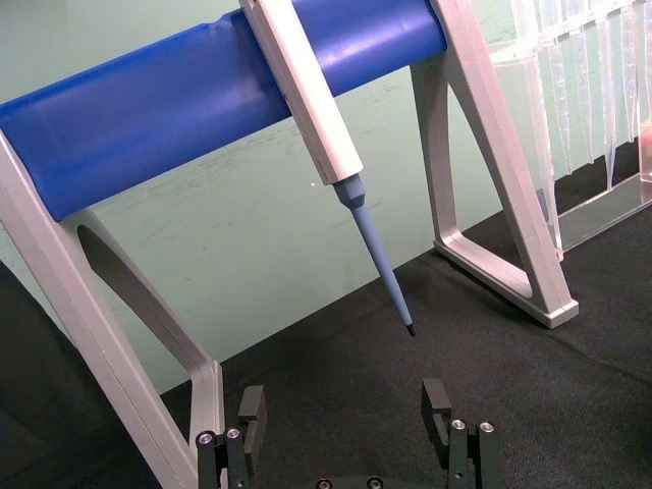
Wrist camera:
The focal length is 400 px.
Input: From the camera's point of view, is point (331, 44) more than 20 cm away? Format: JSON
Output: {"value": true}
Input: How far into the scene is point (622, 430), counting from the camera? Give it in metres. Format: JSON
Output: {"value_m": 0.220}
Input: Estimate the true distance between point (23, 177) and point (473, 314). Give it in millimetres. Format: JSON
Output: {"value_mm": 329}
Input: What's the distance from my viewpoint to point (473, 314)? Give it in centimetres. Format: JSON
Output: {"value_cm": 33.6}
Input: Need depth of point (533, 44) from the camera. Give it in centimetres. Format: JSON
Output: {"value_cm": 30.1}
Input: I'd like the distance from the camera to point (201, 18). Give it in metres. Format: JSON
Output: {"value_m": 0.570}
